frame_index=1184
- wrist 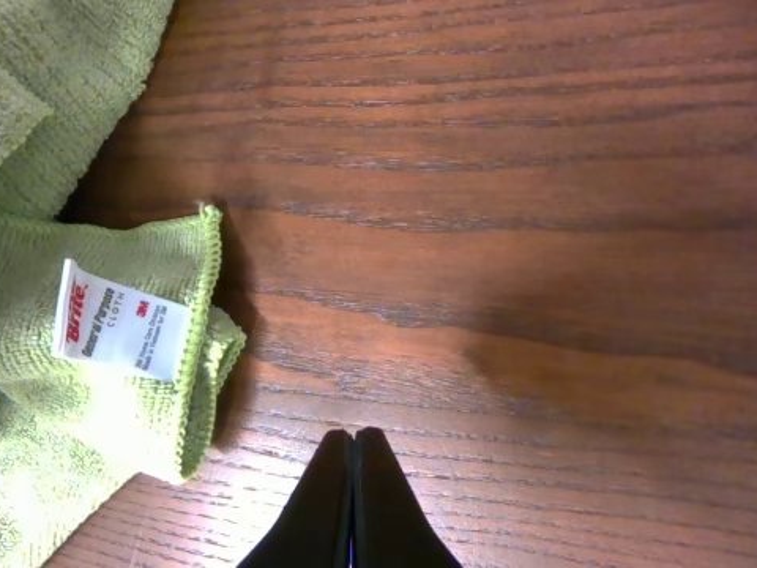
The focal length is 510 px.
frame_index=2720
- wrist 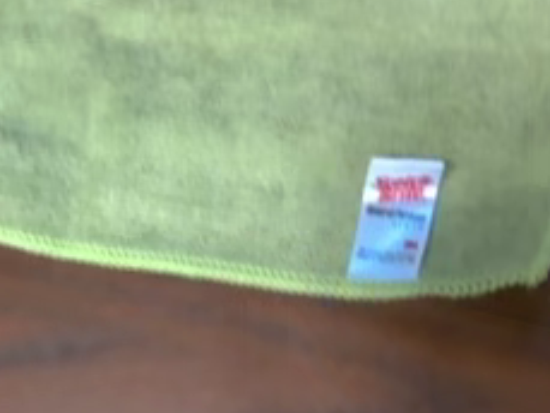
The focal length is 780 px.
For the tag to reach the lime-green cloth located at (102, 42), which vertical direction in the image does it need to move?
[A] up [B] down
A
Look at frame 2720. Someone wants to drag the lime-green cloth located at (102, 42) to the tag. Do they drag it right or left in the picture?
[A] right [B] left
A
